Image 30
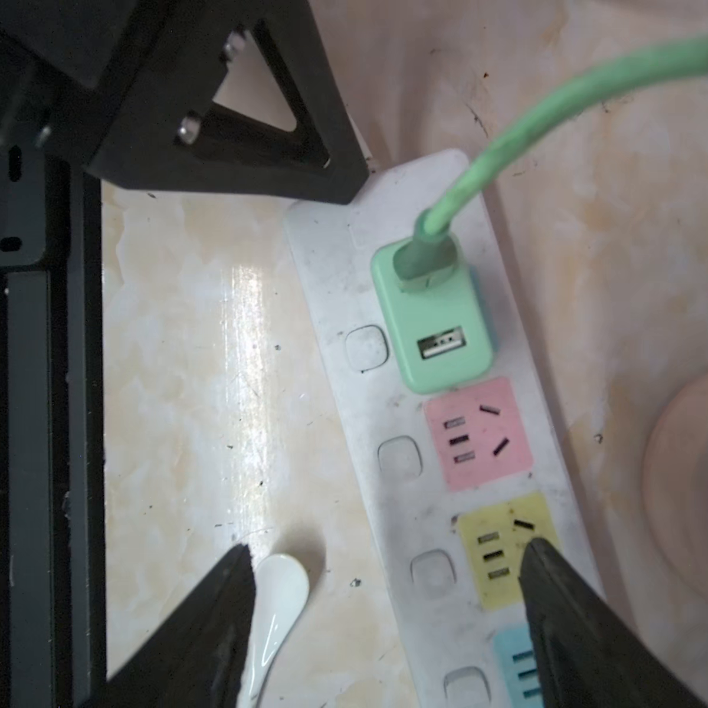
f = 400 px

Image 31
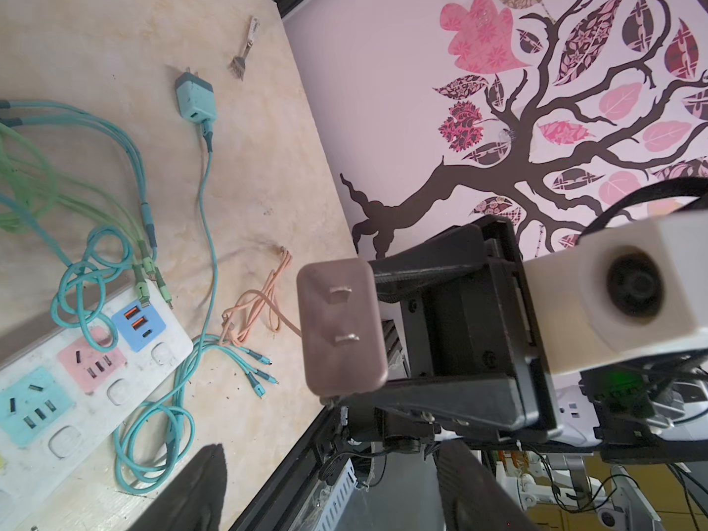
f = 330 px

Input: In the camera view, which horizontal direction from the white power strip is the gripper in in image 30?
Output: Left
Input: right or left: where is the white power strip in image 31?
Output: Left
